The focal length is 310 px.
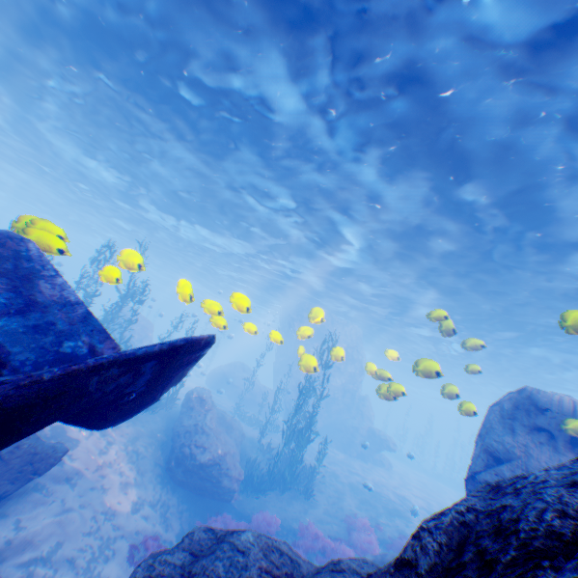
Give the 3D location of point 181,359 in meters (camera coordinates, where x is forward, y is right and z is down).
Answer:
(4.12, -1.44, 0.94)

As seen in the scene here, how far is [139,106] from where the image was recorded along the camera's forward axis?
13949 mm

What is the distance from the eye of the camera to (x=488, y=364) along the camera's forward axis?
100 ft

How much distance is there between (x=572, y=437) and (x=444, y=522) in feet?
27.2

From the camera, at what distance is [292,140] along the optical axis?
40.5 ft

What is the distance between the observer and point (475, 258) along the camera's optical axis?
15153 mm

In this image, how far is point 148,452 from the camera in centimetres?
1264

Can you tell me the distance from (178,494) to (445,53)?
16650mm

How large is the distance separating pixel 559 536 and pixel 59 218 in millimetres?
57392

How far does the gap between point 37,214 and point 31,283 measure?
6041cm

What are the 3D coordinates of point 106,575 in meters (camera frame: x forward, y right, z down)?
(7.73, -4.61, 7.23)

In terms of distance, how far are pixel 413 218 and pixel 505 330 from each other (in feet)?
44.2

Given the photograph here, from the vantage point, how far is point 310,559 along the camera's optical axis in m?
11.5

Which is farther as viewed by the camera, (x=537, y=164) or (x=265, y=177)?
(x=265, y=177)

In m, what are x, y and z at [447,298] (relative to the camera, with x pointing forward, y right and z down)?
(20.50, 10.35, 0.62)

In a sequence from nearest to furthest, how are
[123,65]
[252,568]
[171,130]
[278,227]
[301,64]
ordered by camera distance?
[252,568]
[301,64]
[123,65]
[171,130]
[278,227]

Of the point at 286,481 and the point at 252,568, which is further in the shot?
the point at 286,481

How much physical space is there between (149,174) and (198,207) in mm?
3761

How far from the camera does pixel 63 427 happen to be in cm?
1058

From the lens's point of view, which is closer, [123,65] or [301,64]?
[301,64]

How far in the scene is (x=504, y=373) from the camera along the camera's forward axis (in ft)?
104

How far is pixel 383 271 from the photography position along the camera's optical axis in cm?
2034

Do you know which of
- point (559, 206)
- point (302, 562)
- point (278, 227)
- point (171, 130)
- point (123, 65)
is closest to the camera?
point (302, 562)
